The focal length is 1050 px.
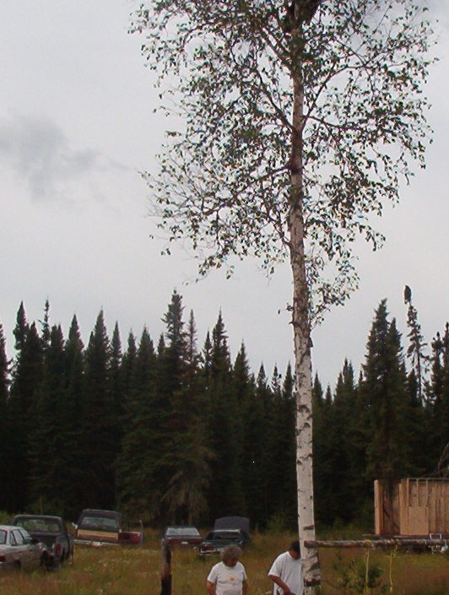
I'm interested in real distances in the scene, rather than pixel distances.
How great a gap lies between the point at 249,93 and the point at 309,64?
40.7 inches

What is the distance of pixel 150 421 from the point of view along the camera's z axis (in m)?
78.3

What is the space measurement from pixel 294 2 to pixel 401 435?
2557 inches

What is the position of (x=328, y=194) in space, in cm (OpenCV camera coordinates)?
(161, -158, 1617)

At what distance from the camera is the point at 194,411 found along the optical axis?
7751 centimetres

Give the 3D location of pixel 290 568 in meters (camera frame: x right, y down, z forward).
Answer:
(0.96, 3.93, 15.06)

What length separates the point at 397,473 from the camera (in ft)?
254

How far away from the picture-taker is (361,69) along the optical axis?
16.4m

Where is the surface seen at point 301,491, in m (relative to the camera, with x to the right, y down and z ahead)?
(1.12, 2.81, 15.08)

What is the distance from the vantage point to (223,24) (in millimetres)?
16696

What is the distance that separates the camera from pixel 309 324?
51.9 feet

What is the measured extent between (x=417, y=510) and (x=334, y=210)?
688 centimetres

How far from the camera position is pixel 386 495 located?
73.1 ft

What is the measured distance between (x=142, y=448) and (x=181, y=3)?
209 feet

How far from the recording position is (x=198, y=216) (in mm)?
16288

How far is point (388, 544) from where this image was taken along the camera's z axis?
1772cm
